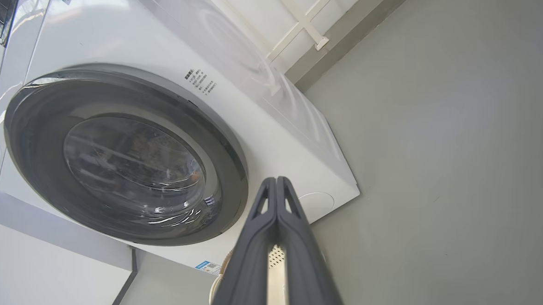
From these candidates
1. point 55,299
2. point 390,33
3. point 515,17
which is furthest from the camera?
point 55,299

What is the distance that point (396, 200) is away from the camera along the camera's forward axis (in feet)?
1.636

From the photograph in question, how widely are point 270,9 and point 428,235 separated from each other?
3.409ft

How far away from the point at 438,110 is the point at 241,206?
1.698ft

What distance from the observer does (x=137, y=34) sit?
1.025ft

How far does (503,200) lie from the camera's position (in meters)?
0.358

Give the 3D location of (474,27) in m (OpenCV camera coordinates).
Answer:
(0.558, -0.345, 0.594)

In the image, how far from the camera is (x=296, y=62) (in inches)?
46.22

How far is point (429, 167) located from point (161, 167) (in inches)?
22.97

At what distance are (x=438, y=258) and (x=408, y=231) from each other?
0.068m

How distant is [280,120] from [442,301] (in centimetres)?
39.2

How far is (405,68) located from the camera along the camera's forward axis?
0.715 m

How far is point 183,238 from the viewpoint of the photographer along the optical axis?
0.566m

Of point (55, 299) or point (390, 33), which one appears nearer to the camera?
point (390, 33)

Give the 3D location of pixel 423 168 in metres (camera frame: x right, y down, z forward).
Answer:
(0.328, 0.035, 0.491)

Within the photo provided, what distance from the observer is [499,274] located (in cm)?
31.5

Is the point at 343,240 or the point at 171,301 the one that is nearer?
the point at 343,240

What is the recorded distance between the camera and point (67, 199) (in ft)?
1.600

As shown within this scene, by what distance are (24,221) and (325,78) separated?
1.918 metres

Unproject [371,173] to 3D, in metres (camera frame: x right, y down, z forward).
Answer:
(0.255, 0.055, 0.588)

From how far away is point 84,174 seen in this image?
485 millimetres

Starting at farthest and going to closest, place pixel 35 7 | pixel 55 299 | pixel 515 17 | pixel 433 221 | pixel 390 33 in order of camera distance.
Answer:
pixel 55 299 > pixel 390 33 > pixel 515 17 > pixel 433 221 > pixel 35 7

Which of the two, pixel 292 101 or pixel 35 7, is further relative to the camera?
pixel 292 101
